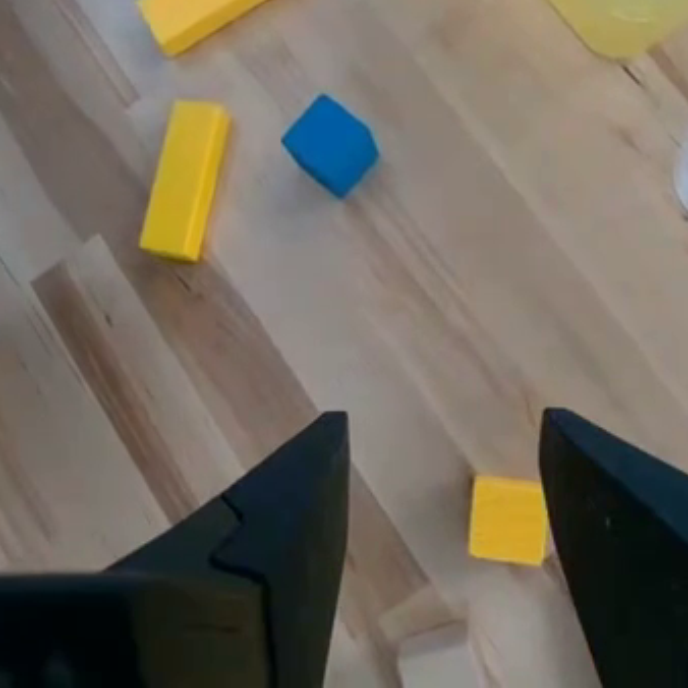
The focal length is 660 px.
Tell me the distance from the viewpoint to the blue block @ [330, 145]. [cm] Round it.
30 cm
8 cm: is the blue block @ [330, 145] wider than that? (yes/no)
no
